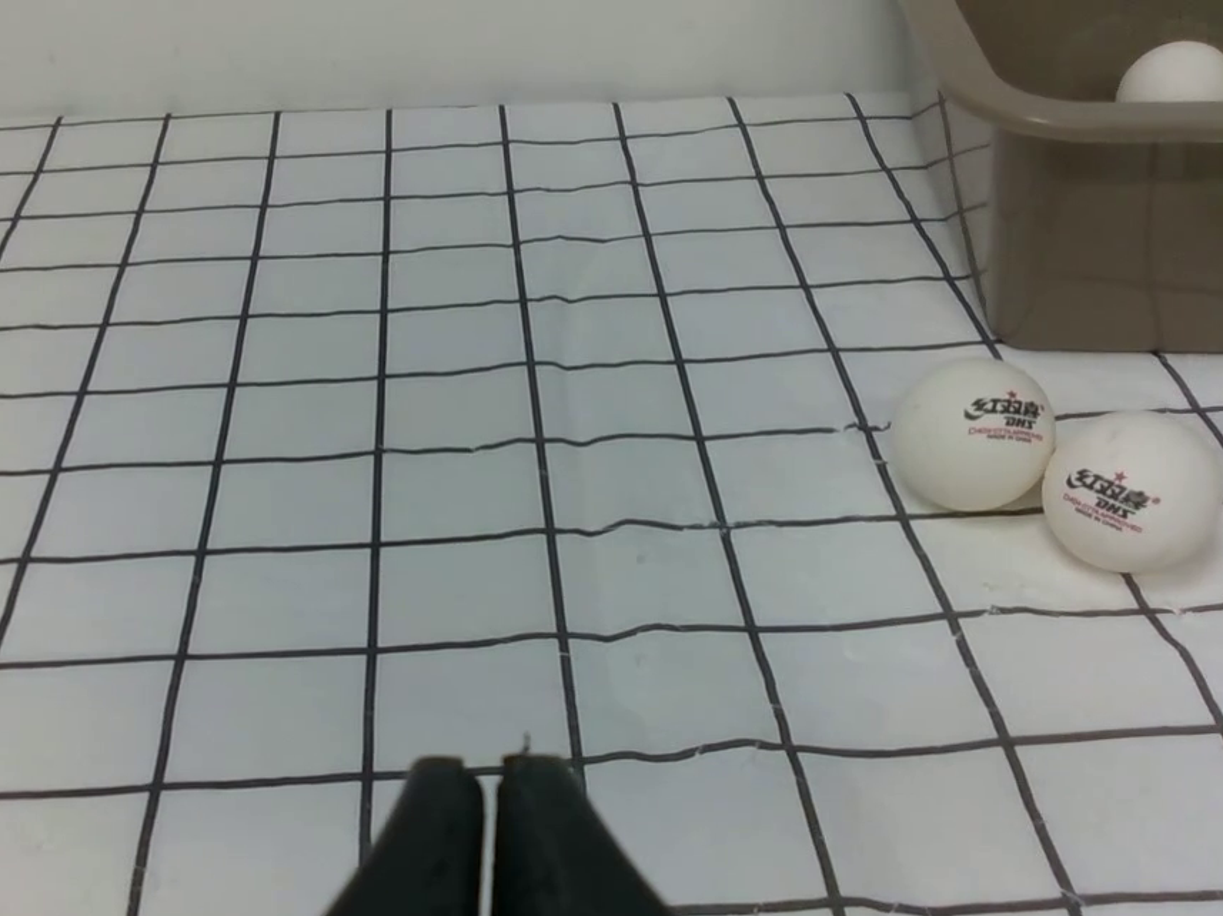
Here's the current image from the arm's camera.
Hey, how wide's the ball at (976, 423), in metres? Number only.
0.040

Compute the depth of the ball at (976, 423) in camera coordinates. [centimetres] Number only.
32.1

